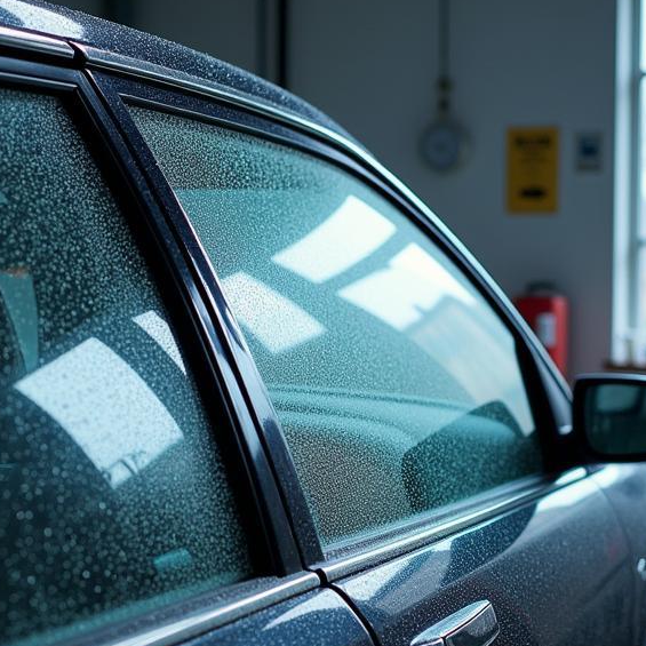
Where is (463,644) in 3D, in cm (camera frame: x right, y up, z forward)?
(12, -28, 115)

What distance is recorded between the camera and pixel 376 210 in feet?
5.18

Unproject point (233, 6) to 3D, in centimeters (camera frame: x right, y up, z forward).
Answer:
(-42, 149, 646)

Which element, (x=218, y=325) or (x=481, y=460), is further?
(x=481, y=460)

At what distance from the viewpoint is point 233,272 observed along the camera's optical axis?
1.16 m

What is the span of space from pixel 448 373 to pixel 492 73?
4.57 m

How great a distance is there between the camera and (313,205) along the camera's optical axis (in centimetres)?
142

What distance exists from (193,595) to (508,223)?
518 centimetres

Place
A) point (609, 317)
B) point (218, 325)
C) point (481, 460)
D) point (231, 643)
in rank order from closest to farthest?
point (231, 643) < point (218, 325) < point (481, 460) < point (609, 317)

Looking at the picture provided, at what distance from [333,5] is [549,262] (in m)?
1.57

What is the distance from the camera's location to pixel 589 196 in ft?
19.2

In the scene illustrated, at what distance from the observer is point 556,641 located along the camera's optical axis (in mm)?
1478

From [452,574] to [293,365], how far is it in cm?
25

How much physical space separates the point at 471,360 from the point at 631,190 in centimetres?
451

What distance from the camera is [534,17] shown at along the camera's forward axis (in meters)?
5.94

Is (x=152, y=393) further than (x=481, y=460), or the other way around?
(x=481, y=460)

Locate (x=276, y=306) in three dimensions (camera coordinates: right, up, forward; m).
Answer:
(-0.04, 0.01, 1.23)

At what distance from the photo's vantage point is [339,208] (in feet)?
4.86

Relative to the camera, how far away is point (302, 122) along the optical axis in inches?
56.0

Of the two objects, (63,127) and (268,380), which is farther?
(268,380)

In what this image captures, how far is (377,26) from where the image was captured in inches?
244

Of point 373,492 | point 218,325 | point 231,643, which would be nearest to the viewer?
point 231,643

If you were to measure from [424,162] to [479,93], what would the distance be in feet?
1.30
